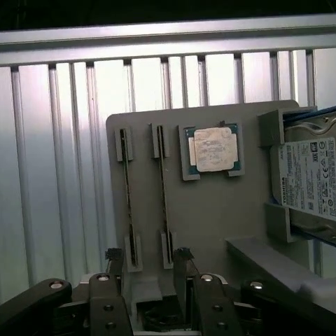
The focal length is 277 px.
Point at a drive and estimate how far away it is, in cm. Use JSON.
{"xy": [311, 182], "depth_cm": 22.4}
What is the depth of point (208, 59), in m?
0.295
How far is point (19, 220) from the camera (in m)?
0.294
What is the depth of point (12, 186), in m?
0.294
